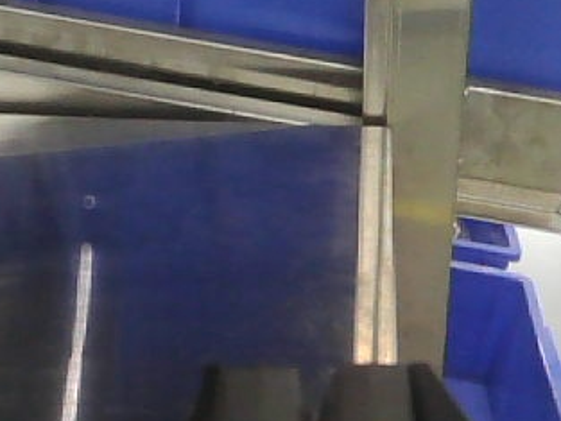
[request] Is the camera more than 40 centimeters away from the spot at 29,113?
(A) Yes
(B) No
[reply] (A) Yes
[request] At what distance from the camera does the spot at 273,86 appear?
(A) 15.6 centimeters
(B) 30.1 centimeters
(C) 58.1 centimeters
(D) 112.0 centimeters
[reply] (C) 58.1 centimeters
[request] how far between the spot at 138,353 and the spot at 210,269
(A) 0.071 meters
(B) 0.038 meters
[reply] (A) 0.071 meters
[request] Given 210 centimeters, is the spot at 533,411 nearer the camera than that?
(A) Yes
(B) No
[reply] (A) Yes
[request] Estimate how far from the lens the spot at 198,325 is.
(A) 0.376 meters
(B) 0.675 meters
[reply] (A) 0.376 meters
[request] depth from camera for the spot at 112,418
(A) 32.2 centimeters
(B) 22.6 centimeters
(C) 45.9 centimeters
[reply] (A) 32.2 centimeters
